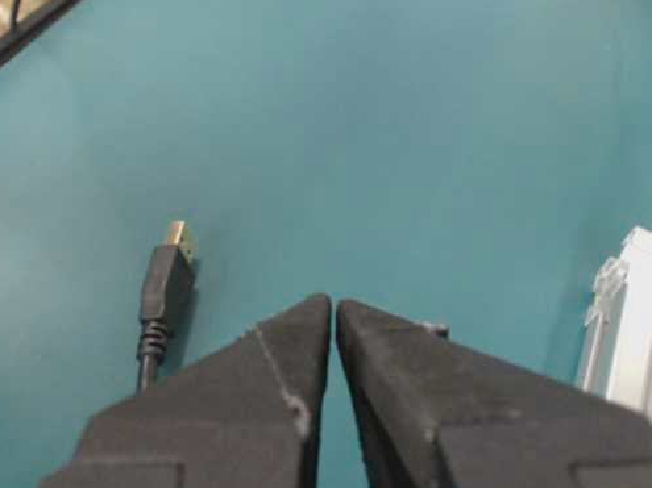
[INFO] the plug at pixel <166, 279> depth (from camera) (inches): 10.0
[INFO] camera-nearest of point <602, 383> and point <154, 96>: point <602, 383>
[INFO] deeper of point <427, 318> and point <462, 466>: point <427, 318>
[INFO] point <632, 188> camera depth (inches): 14.1
[INFO] Distance (point <109, 130>, the plug at pixel <166, 279>) (inches): 3.2
[INFO] point <602, 383> ↔ point <632, 188> distance (inches): 4.7
[INFO] point <109, 130> camera range (inches): 12.2
